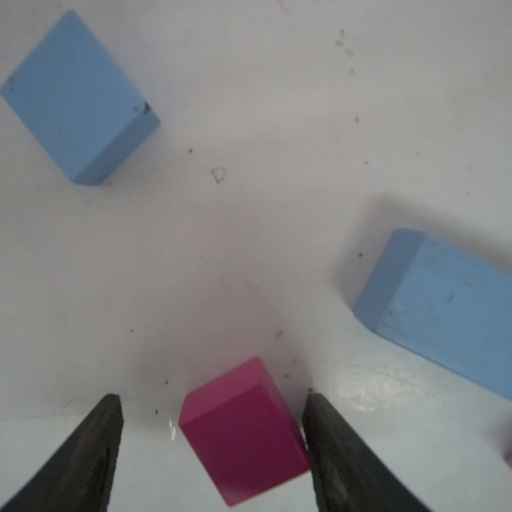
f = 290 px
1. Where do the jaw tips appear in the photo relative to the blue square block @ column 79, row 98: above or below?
below
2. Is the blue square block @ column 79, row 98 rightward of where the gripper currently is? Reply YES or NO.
NO
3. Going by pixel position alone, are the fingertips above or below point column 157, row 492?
above
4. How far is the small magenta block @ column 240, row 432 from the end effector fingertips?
1.4 cm
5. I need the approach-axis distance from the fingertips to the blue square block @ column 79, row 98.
2.2 cm
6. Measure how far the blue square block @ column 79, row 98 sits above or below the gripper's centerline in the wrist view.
up 8.7 cm
